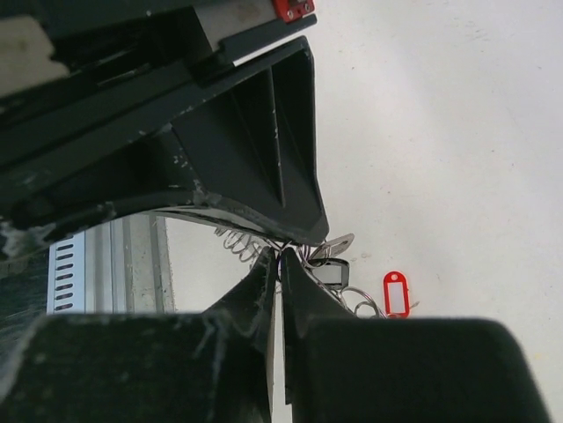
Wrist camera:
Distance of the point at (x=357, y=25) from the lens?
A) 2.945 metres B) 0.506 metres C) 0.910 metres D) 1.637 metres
B

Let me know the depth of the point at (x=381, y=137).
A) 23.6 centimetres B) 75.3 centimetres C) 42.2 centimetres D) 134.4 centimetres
C

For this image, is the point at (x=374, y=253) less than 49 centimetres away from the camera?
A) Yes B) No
A

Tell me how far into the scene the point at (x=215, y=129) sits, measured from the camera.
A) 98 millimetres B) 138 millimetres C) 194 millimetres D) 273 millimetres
A

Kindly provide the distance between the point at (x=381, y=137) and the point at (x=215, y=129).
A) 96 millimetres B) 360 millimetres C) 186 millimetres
B

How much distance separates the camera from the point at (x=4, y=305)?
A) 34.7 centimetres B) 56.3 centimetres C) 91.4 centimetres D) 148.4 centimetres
A

